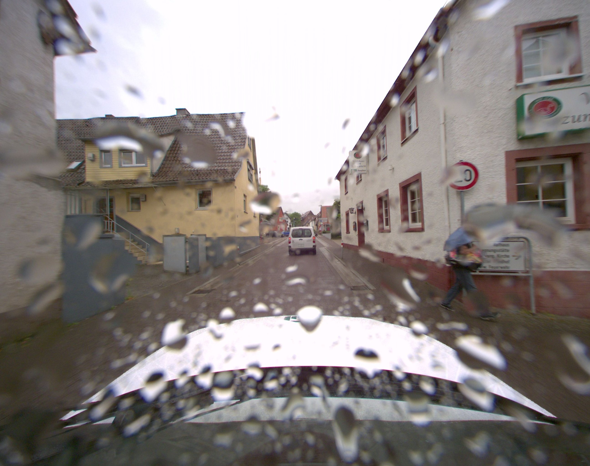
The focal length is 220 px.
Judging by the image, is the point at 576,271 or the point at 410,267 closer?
the point at 576,271

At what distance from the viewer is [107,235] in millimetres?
4538

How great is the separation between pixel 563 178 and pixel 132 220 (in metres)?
16.9

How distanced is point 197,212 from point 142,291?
7204mm

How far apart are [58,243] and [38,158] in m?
1.33

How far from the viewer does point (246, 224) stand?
15.5 meters

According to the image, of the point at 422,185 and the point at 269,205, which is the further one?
the point at 269,205

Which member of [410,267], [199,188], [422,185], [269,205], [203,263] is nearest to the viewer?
[422,185]

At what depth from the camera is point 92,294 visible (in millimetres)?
4158

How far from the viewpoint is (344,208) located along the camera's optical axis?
668 inches

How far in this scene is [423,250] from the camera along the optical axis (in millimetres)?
6011

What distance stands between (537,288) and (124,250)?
8813mm

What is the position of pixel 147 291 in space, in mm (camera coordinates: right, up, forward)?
(-4253, -1650, 6188)

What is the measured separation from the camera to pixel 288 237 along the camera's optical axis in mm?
13372

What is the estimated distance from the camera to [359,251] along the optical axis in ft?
42.4

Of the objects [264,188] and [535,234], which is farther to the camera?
[264,188]

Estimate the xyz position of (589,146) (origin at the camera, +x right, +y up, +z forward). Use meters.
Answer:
(5.53, 1.60, 4.21)

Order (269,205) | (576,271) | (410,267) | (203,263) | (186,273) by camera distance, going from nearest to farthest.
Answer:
(576,271) → (410,267) → (186,273) → (203,263) → (269,205)

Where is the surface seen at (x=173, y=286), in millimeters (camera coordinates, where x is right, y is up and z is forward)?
(-3758, -1604, 6601)

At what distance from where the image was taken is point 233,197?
12.7 meters

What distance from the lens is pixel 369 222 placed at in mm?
10614

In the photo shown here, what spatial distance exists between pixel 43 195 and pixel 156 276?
6.07 m

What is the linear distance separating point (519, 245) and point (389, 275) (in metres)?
3.13
